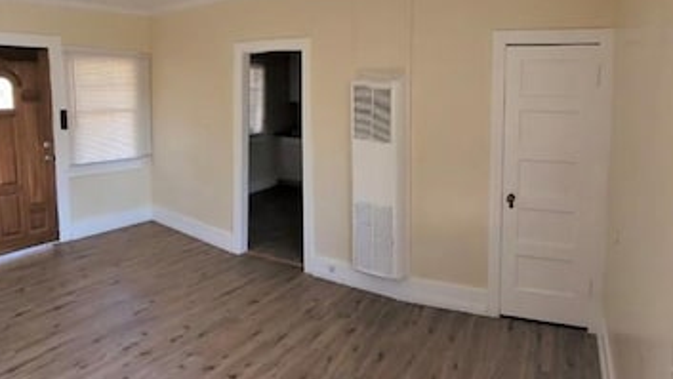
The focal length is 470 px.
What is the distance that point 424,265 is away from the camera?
11.7ft

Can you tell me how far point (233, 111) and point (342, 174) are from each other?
4.42 feet

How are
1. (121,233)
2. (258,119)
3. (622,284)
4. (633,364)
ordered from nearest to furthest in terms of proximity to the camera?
(633,364) < (622,284) < (121,233) < (258,119)

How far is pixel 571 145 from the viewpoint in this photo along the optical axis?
3.00 metres

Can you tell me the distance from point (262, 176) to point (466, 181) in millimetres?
4574

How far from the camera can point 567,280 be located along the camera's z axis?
125 inches

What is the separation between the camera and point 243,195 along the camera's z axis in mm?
4553

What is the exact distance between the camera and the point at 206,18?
4.49m

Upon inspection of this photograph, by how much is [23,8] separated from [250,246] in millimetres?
3104

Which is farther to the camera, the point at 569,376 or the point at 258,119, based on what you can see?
the point at 258,119

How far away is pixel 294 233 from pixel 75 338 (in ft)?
8.15

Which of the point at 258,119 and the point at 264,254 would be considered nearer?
the point at 264,254

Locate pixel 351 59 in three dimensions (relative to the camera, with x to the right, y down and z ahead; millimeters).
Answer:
(120, -1021, 3554)

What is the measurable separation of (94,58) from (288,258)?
9.69 feet

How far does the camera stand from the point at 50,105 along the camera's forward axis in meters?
4.58

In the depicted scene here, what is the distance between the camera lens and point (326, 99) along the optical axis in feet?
12.3

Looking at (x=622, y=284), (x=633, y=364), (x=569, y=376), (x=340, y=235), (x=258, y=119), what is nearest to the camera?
(x=633, y=364)

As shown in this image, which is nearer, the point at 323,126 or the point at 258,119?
the point at 323,126

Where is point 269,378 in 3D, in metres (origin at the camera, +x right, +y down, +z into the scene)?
(-0.37, 1.03, 2.71)

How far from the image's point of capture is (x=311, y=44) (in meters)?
3.73

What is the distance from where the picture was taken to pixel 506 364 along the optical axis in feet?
9.28

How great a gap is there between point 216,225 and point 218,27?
1.98 m

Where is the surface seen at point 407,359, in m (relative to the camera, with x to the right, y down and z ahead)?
(0.42, 1.00, 2.90)
